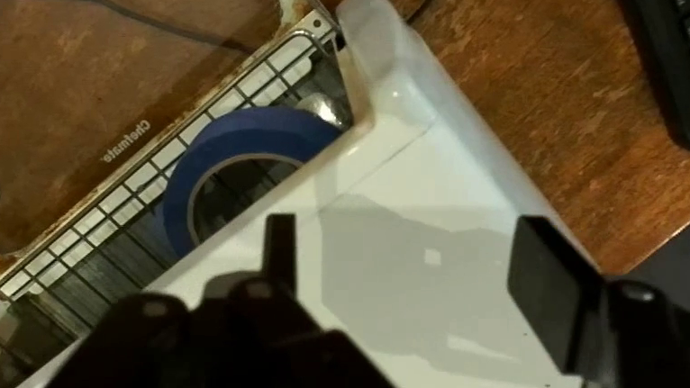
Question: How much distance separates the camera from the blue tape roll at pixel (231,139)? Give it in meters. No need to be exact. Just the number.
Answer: 0.31

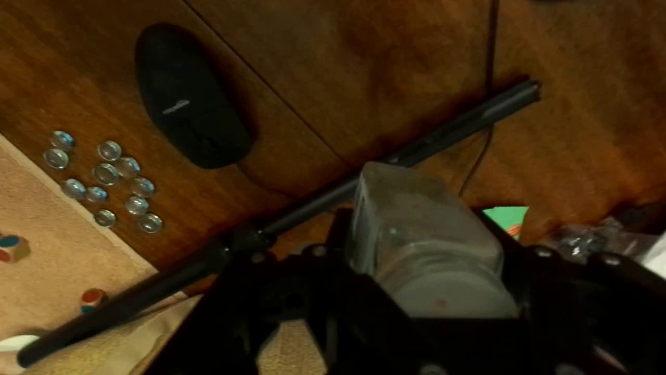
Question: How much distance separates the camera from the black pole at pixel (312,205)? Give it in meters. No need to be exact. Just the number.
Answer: 0.31

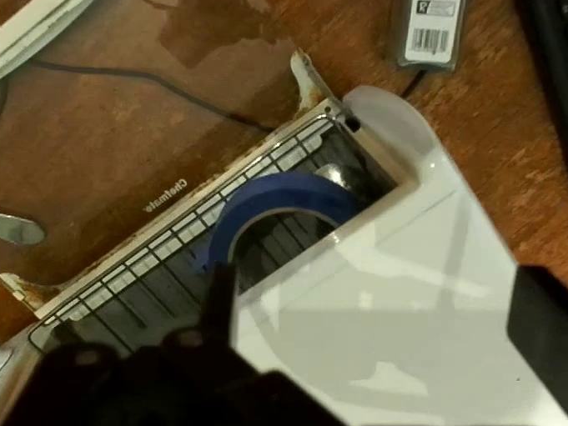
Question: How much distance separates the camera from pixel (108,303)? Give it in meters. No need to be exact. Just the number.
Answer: 0.44

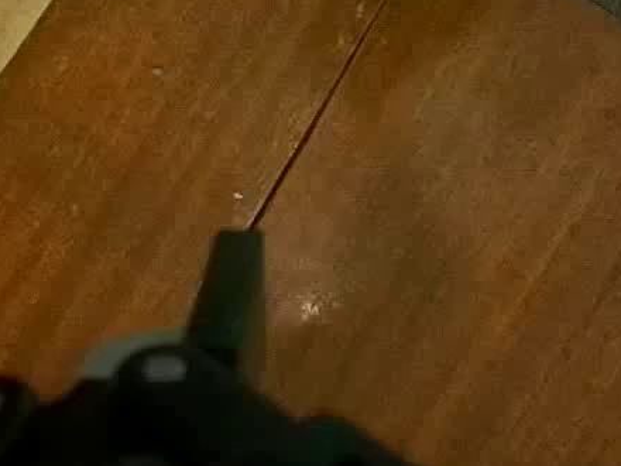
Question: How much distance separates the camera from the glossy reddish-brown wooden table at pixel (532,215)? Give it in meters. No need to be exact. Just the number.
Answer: 0.61

